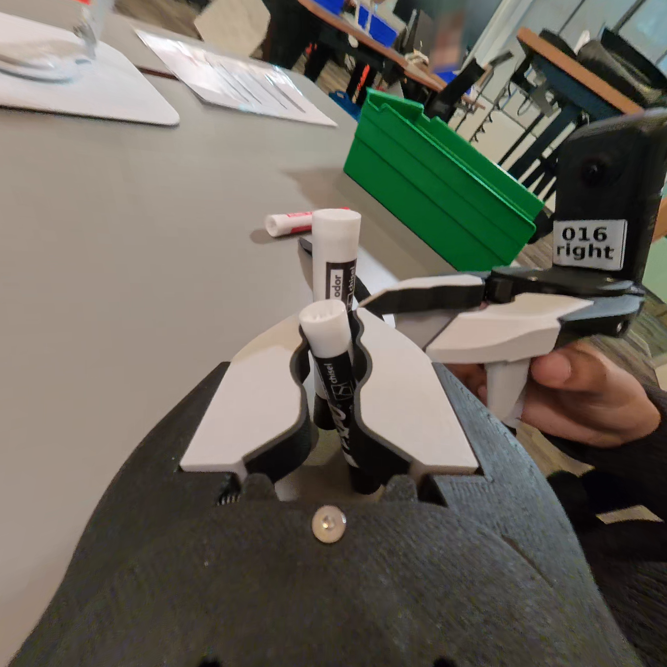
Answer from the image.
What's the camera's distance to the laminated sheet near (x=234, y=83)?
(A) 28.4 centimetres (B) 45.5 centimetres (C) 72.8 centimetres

(B) 45.5 centimetres

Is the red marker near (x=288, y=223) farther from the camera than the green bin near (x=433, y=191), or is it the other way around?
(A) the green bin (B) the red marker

(A) the green bin

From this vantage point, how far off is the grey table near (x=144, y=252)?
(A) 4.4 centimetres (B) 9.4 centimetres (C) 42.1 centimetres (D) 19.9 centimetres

(D) 19.9 centimetres

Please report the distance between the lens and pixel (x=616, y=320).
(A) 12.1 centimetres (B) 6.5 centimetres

(A) 12.1 centimetres

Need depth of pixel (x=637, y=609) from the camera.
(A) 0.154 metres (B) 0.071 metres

(A) 0.154 metres

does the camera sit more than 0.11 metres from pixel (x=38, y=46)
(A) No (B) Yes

(B) Yes

